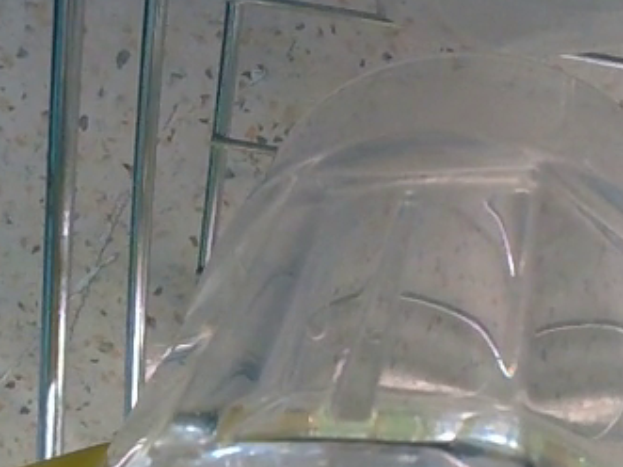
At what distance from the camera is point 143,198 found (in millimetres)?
188

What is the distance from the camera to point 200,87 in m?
0.18

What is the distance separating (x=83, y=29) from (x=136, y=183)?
38mm

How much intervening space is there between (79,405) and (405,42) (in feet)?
0.43

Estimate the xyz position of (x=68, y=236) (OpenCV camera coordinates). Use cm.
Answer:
(-6.0, 0.1, 19.2)

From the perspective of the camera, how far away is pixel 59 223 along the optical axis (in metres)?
0.19

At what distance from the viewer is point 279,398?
74 millimetres

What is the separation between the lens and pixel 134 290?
0.639 feet

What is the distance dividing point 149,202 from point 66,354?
5.0 centimetres

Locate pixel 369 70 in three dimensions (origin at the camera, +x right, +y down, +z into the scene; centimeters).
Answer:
(1.4, -3.8, 17.2)

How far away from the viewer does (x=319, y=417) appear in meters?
0.07

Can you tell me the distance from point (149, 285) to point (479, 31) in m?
0.10

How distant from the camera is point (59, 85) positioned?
179 millimetres

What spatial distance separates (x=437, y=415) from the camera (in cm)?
7.3
